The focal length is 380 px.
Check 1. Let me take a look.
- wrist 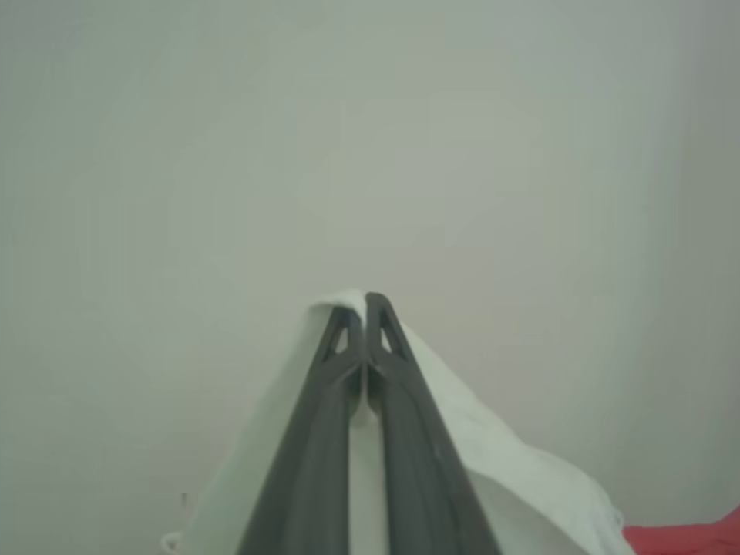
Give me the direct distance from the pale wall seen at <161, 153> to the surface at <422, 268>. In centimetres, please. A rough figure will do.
23 cm

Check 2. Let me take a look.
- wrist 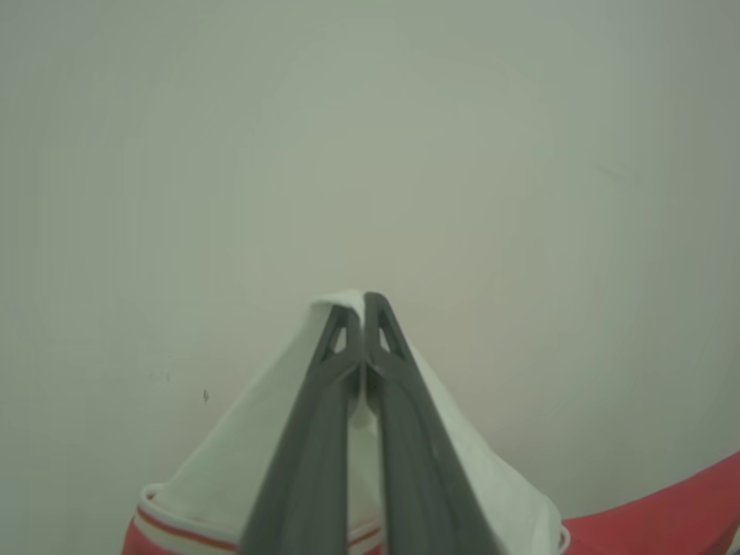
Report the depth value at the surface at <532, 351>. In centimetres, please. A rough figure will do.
43 cm

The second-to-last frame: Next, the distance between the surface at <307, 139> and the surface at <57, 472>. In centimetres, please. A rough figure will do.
31 cm

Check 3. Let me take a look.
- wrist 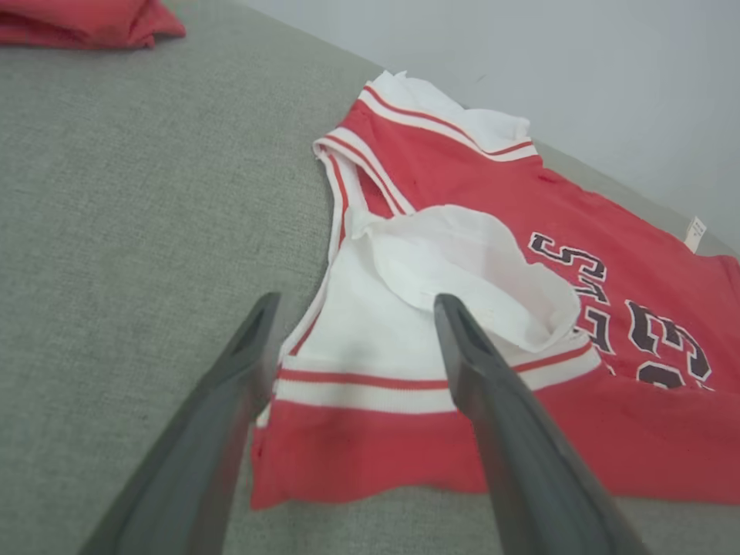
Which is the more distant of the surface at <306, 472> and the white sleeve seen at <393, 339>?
the white sleeve seen at <393, 339>

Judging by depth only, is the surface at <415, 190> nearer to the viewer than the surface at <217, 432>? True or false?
false

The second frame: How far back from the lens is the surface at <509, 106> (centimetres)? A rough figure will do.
37 cm

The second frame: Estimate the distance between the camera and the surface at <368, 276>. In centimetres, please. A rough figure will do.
32 cm

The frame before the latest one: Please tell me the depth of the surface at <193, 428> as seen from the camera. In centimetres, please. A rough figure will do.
27 cm

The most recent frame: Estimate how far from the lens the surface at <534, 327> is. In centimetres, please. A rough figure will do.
17 cm

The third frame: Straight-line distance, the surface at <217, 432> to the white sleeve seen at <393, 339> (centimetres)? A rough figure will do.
10 cm

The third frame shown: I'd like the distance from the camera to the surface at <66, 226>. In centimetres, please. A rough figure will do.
14 cm

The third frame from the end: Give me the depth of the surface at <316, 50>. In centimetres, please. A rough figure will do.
34 cm

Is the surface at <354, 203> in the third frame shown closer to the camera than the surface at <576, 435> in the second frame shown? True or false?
true

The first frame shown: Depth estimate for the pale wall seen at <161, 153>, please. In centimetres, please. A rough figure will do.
25 cm

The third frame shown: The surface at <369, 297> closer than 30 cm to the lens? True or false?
true

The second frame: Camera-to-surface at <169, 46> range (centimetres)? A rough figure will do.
22 cm

